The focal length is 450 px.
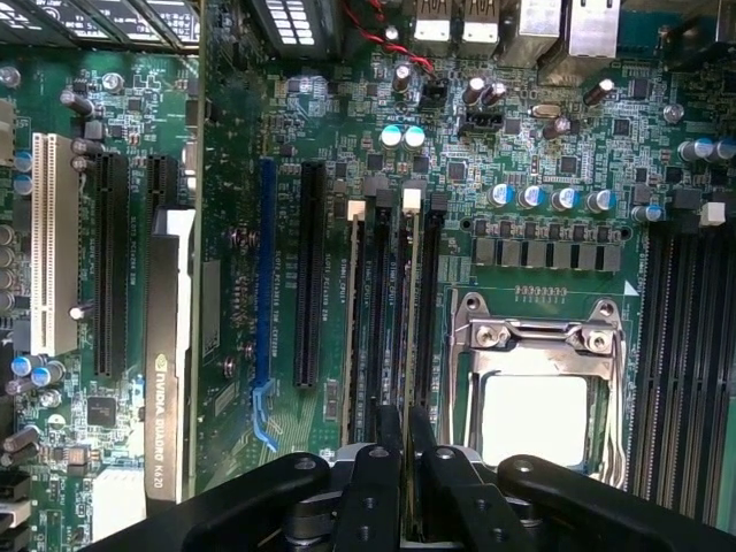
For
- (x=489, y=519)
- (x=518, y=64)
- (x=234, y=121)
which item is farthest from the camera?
(x=518, y=64)

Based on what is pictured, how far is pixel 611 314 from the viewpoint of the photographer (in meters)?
0.19

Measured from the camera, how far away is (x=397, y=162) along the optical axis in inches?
7.30

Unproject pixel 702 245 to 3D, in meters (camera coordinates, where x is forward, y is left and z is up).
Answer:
(0.183, -0.137, 0.015)

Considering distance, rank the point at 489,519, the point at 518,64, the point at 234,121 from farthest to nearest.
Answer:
the point at 518,64 > the point at 234,121 > the point at 489,519

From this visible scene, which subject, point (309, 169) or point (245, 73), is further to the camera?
point (309, 169)

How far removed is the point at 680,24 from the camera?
0.17 m

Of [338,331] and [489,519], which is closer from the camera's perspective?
[489,519]

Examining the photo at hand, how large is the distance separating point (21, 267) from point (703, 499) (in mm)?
305

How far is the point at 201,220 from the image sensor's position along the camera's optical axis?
117mm

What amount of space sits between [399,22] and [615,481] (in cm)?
20.7

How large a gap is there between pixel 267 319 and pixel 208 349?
2.44 inches

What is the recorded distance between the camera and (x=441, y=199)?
16.7 centimetres

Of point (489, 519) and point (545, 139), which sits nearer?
point (489, 519)

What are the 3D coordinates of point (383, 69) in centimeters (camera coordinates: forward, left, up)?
(18.3, -0.7, 8.6)

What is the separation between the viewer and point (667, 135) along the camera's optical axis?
185 millimetres

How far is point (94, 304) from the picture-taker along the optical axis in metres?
0.18

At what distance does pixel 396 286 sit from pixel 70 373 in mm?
143

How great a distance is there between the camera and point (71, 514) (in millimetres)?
194

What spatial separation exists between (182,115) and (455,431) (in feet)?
0.57

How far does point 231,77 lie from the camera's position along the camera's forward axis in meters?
0.13

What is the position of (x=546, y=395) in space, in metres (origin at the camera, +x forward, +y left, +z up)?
(0.184, -0.073, -0.046)

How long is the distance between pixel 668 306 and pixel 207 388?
0.18 m
